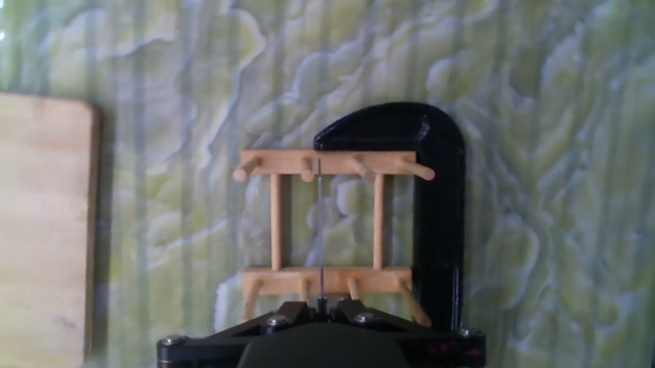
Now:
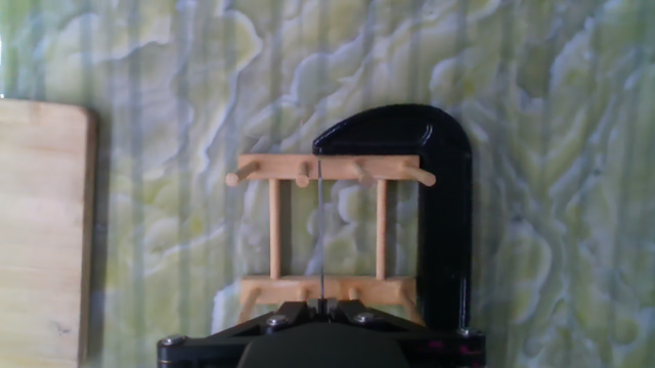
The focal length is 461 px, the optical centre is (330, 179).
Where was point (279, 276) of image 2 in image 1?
[280, 268]
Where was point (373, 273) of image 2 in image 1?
[370, 263]
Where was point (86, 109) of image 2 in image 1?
[91, 105]
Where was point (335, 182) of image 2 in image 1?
[334, 177]
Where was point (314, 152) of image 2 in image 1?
[315, 148]
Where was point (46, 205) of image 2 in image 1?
[51, 200]
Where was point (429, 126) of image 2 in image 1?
[425, 123]
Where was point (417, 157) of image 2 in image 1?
[413, 153]
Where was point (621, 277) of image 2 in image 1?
[604, 267]
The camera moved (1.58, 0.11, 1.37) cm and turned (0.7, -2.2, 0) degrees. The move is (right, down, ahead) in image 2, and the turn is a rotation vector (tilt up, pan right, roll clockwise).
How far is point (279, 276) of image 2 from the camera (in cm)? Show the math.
Same point in image 1: (280, 268)
Lens distortion: small
With the camera's turn undone = (280, 268) rotated by (-0.7, 2.2, 0) degrees = (298, 274)
Disparity in x = 298 - 279 = 19 px
Pixels from centre = 298 - 330 = -32 px
Depth = (focal length * move right - pixels from centre * move ahead) / disparity = (461 * 1.58 - (-32) * 1.37) / 19 = (728.38 - (-43.84)) / 19 = 772.22 / 19 = 40.6 cm
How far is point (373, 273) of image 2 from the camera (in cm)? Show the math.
Same point in image 1: (370, 263)
Lens distortion: small
With the camera's turn undone = (370, 263) rotated by (-0.7, 2.2, 0) degrees = (388, 269)
Disparity in x = 388 - 373 = 15 px
Pixels from centre = 388 - 330 = 58 px
Depth = (focal length * move right - pixels from centre * move ahead) / disparity = (461 * 1.58 - 58 * 1.37) / 15 = (728.38 - 79.46) / 15 = 648.92 / 15 = 43.3 cm
